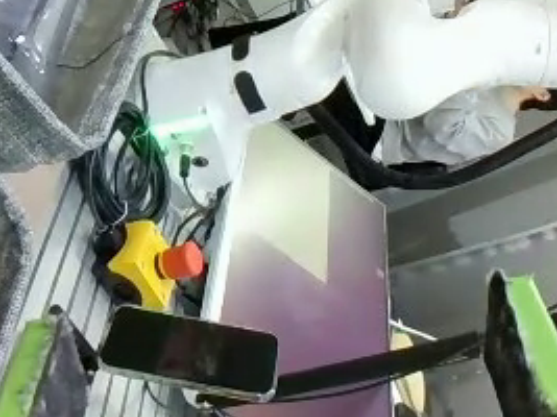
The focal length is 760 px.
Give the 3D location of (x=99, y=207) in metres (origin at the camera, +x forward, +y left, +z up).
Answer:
(0.821, 0.198, -0.001)

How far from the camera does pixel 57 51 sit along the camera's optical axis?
0.523 m

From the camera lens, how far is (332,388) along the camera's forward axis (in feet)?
2.315

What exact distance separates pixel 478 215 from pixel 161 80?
2.606 meters

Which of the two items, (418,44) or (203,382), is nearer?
(203,382)

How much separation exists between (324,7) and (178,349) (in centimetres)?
47.4

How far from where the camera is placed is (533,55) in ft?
2.710

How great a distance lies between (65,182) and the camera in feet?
2.583

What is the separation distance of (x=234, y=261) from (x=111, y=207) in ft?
0.767

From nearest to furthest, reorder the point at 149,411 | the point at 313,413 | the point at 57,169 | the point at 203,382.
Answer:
the point at 57,169, the point at 203,382, the point at 149,411, the point at 313,413

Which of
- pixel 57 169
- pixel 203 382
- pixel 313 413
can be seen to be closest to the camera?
pixel 57 169

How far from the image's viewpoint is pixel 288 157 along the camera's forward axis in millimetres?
1244

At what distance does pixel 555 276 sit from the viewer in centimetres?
292.9

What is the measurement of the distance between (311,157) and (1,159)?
0.920 m

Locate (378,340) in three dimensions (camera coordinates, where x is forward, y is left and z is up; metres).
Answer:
(1.140, -0.153, -0.204)

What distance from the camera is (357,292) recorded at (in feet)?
3.842

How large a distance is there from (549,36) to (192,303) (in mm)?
548

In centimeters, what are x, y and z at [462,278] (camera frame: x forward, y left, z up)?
(317.2, -78.3, -30.8)

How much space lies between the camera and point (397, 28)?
0.833m

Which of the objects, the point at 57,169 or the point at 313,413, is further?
the point at 313,413

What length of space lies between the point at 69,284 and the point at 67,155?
38.5 centimetres

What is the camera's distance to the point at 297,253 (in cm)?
111.6
